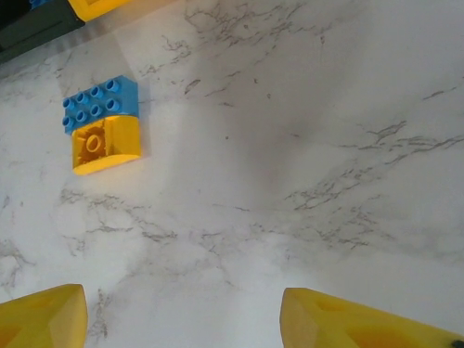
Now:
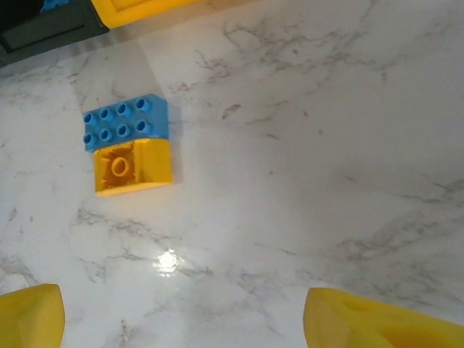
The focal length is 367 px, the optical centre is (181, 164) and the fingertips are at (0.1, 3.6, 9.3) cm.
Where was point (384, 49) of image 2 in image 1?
[322, 15]
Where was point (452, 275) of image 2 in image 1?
[387, 214]
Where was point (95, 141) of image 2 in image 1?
[72, 123]
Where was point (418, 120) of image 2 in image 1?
[353, 75]
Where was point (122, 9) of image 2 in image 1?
[92, 2]
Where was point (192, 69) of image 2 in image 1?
[159, 52]
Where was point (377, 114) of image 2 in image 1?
[317, 74]
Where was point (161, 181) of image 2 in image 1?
[130, 153]
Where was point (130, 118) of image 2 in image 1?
[102, 98]
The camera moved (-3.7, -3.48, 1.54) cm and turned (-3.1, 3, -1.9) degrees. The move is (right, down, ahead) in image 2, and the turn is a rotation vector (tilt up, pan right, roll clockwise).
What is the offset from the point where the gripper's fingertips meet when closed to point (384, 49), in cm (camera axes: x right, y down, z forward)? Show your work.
Same point in image 1: (322, 15)
Lens distortion: small
Without the rotation = (322, 15) rotated by (3.1, -3, 1.9) degrees = (309, -1)
Shift in x = 309 - 384 = -75 px
Pixels from centre = 309 - 181 = 128 px
Depth = (focal length * move right - pixels from centre * move ahead) / shift = (367 * (-3.7) - 128 * 1.54) / (-75) = (-1357.9 - 197.12) / (-75) = -1555.02 / (-75) = 20.7 cm
Right of the camera ≈ 11.6 cm
Down from the camera ≈ -6.6 cm
Offset = (right, down, depth) - fingertips = (11.6, -6.6, 20.7) - (0.1, 3.6, 9.3) = (11.5, -10.2, 11.4) cm
Between the fingers? no
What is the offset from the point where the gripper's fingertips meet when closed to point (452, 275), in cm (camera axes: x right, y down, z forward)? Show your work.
Same point in image 1: (387, 214)
Lens distortion: small
Without the rotation = (387, 214) rotated by (3.1, -3, 1.9) degrees = (360, 199)
Shift in x = 360 - 452 = -92 px
Pixels from centre = 360 - 181 = 179 px
Depth = (focal length * move right - pixels from centre * move ahead) / shift = (367 * (-3.7) - 179 * 1.54) / (-92) = (-1357.9 - 275.66) / (-92) = -1633.56 / (-92) = 17.8 cm
Right of the camera ≈ 13.3 cm
Down from the camera ≈ 5.4 cm
Offset = (right, down, depth) - fingertips = (13.3, 5.4, 17.8) - (0.1, 3.6, 9.3) = (13.2, 1.8, 8.5) cm
Between the fingers? no
